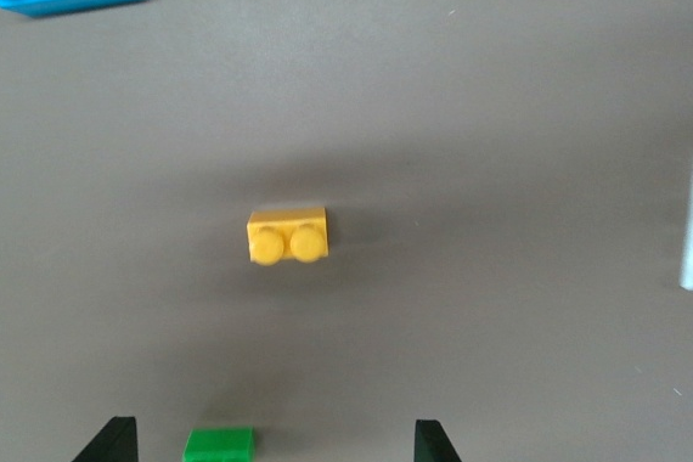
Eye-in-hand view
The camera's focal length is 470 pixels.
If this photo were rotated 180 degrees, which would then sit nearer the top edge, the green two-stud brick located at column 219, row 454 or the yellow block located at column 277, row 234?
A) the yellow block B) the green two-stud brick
B)
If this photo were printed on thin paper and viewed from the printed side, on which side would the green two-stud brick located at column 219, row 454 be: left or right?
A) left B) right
A)
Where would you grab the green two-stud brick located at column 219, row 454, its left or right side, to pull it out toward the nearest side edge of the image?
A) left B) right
A)
